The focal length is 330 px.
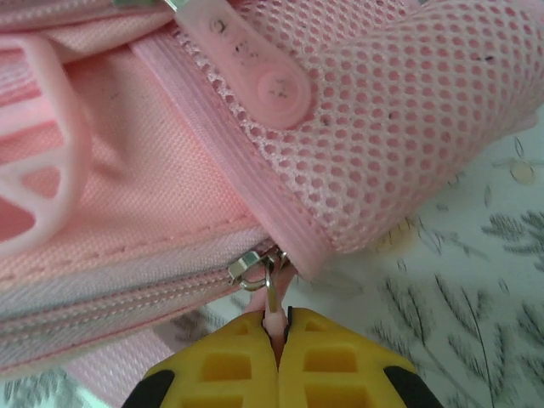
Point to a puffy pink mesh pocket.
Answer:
[399, 144]

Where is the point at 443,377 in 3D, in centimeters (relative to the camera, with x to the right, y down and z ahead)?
(6.0, 6.2, 11.7)

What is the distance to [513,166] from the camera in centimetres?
13.8

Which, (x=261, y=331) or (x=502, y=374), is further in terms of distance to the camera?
(x=502, y=374)

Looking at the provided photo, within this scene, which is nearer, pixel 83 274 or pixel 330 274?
pixel 83 274

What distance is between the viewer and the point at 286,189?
0.295 feet

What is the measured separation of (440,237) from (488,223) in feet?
0.066

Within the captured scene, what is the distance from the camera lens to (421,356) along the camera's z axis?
11.9 cm

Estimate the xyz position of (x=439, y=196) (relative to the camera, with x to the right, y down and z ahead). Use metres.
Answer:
(0.069, -0.003, 0.137)

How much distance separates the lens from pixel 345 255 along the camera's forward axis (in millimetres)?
133

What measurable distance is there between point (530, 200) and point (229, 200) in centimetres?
12.4

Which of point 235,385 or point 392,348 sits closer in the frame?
point 235,385

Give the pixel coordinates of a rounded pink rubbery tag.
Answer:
[255, 69]

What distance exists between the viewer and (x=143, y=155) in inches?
3.52

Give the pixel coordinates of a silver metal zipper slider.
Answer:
[251,270]

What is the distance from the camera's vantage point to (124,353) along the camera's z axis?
127 millimetres

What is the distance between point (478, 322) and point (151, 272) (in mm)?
116

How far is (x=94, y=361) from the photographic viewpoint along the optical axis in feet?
0.408

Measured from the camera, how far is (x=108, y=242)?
80mm

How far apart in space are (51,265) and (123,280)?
16mm
